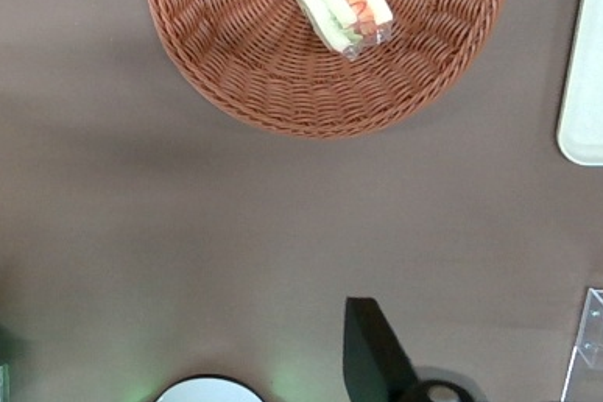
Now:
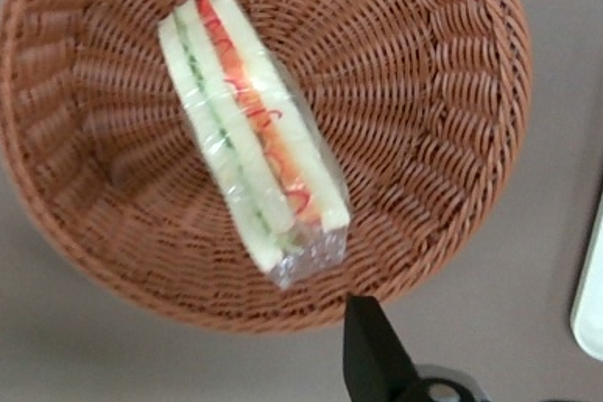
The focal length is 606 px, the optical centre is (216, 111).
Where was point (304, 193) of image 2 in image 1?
[363, 2]
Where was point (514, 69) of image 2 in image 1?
out of view
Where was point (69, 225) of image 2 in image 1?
[195, 60]
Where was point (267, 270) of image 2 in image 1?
[340, 50]
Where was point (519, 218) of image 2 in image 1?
[514, 57]
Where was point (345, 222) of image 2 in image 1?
[389, 18]
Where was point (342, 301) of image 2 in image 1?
[386, 110]
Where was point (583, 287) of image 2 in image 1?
[563, 107]
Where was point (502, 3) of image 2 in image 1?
out of view
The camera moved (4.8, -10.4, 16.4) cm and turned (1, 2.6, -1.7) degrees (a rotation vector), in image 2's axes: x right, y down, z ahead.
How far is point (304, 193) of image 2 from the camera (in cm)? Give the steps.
Same point in image 1: (363, 2)
Lens distortion: small
With the camera's turn undone = (363, 2) rotated by (-1, -2.6, 1.7) degrees = (337, 18)
Disparity in y = 18 - 193 = -175 px
Pixels from centre = 18 - 111 = -93 px
Depth = (focal length * move down - pixels from centre * move ahead) / disparity = (606 * (-10.4) - (-93) * 16.4) / (-175) = (-6302.4 - (-1525.2)) / (-175) = -4777.2 / (-175) = 27.3 cm
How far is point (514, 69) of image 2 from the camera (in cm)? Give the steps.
Same point in image 1: out of view, so can't triangulate
Depth: about 31.5 cm
